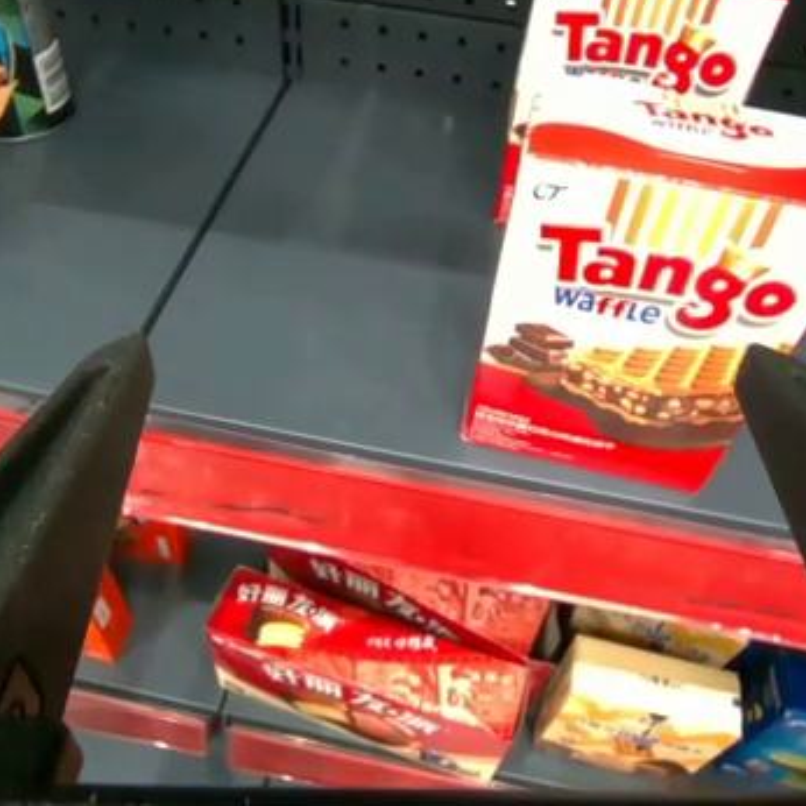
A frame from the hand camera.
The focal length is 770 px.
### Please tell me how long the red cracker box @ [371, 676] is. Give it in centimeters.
Somewhere around 24.6 cm.

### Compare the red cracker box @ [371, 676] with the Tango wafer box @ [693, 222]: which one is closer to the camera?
The Tango wafer box is in front.

